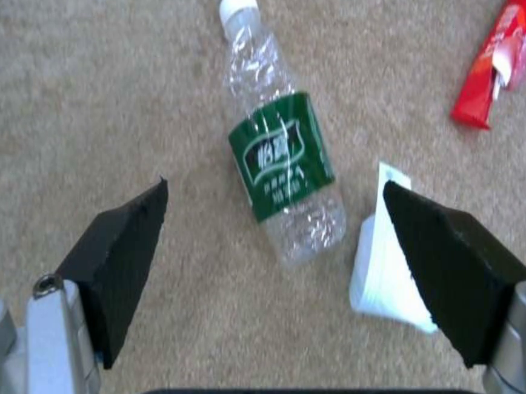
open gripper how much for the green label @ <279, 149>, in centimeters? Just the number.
6.1
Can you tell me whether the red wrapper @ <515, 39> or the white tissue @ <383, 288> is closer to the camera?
white tissue
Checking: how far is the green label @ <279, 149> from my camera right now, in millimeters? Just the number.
197
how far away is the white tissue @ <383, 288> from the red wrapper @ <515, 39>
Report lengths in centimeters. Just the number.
32.2
